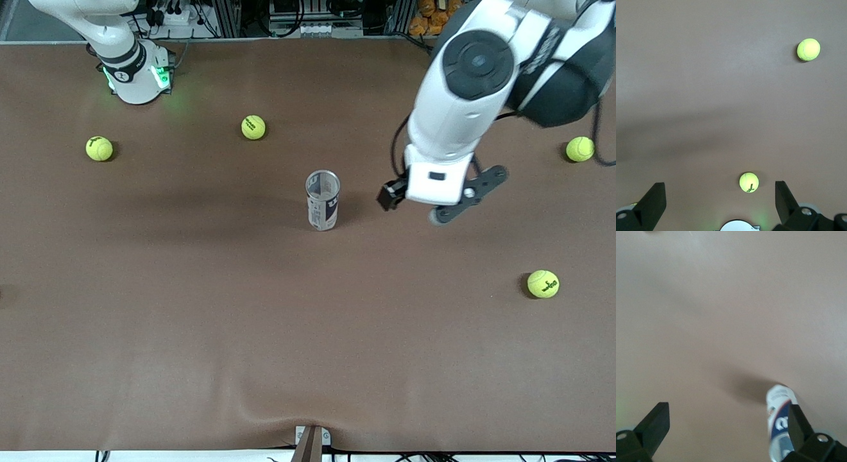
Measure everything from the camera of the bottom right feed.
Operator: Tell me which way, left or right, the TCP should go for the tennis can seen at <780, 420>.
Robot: That's right.
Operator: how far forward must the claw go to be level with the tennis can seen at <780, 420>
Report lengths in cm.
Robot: 20.9 cm along the approach axis.
